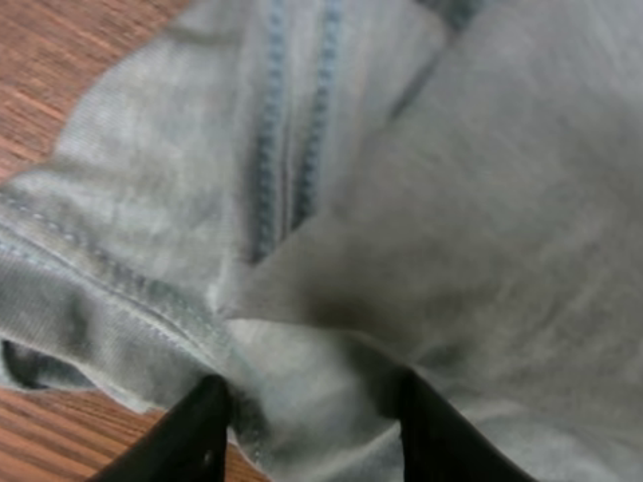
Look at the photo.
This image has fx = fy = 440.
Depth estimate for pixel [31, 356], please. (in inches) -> 3.4 in
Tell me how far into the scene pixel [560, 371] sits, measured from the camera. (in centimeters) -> 10.0 cm
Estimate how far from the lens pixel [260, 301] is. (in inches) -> 3.5 in
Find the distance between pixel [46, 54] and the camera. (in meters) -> 0.072 m
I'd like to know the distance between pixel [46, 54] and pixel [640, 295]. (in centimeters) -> 12.7 cm
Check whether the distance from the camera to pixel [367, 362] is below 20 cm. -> yes
